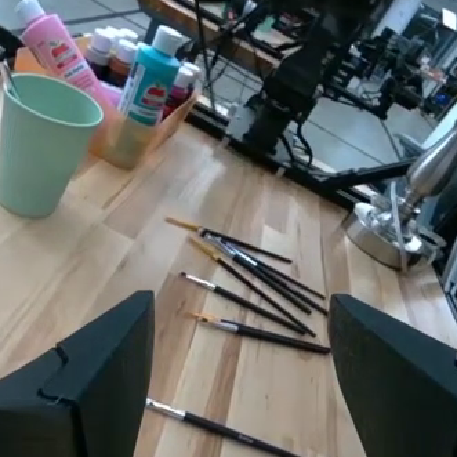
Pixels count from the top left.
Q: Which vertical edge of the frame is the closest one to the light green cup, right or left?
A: left
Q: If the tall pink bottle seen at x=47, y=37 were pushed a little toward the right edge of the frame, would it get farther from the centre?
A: no
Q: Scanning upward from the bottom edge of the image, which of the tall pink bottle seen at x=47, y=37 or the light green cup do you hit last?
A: the tall pink bottle
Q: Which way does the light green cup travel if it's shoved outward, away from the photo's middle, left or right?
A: left
